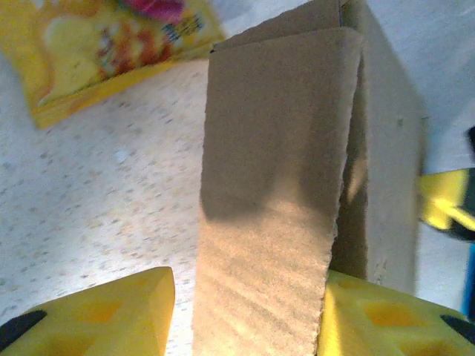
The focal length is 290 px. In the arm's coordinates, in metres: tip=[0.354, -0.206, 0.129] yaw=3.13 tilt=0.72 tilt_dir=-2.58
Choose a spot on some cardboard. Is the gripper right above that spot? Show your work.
Cardboard: at (304, 109)
Going straight down, the gripper lands at: (241, 283)
Gap right in the picture ≈ 0.006 m
Gap up in the picture ≈ 0.053 m
Picture right, in the arm's axes = (cos(yaw), sin(yaw)) = (cos(3.13), sin(3.13)) = (-1.000, 0.012)
Picture up, in the arm's axes = (-sin(yaw), cos(yaw)) = (-0.012, -1.000)
Move = gap right · picture right + gap up · picture up = 0.006 · (-1.000, 0.012) + 0.053 · (-0.012, -1.000) = (-0.007, -0.053) m
Target = tip + move = (0.354, -0.206) + (-0.007, -0.053) = (0.347, -0.259) m
Distance to move = √((-0.007)² + (-0.053)²) = 0.053 m
Lined up (within 0.02 m)? 0.053 ≥ 0.02, so no
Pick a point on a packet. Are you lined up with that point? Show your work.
Packet: at (76, 52)
Going straight down, the gripper lands at: (241, 283)
Gap right in the picture ≈ -0.033 m
Gap up in the picture ≈ 0.090 m
Picture right, in the arm's axes = (cos(yaw), sin(yaw)) = (cos(3.13), sin(3.13)) = (-1.000, 0.012)
Picture up, in the arm's axes = (-sin(yaw), cos(yaw)) = (-0.012, -1.000)
Move = gap right · picture right + gap up · picture up = -0.033 · (-1.000, 0.012) + 0.090 · (-0.012, -1.000) = (0.032, -0.090) m
Target = tip + move = (0.354, -0.206) + (0.032, -0.090) = (0.386, -0.296) m
Distance to move = √(0.032² + (-0.090)²) = 0.096 m
Lined up (within 0.02 m)? 0.096 ≥ 0.02, so no
